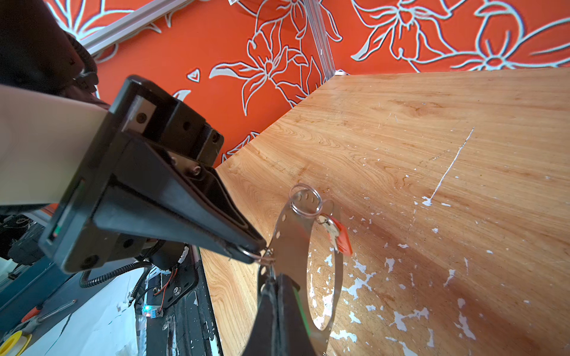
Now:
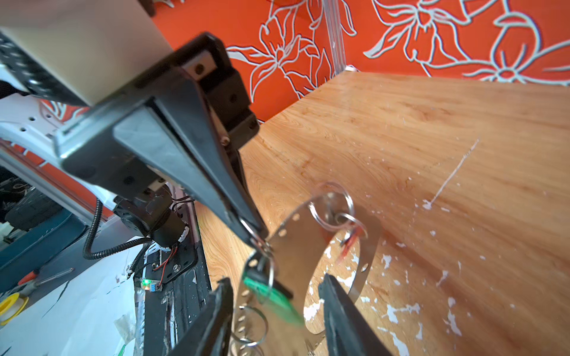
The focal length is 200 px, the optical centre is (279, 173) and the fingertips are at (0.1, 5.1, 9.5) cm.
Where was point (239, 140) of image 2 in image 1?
[210, 158]
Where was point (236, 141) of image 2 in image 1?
[208, 160]
